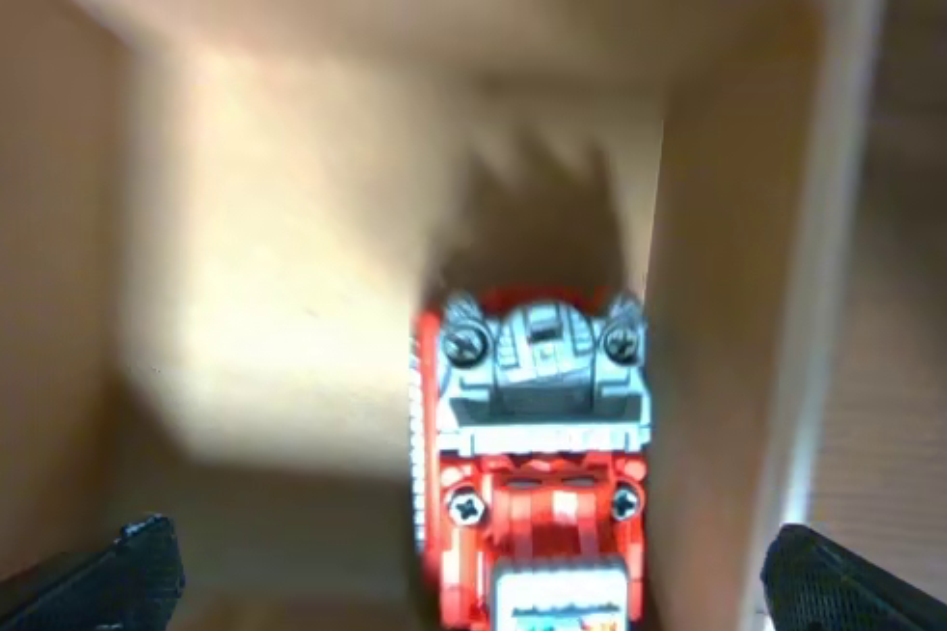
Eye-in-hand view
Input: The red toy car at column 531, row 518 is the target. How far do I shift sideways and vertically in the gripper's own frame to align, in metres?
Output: To line the gripper up with the red toy car at column 531, row 518 in its own frame, it should move 0.017m right and 0.036m down.
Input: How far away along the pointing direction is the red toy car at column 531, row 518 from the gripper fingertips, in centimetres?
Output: The approach-axis offset between the TCP and the red toy car at column 531, row 518 is 5.5cm.
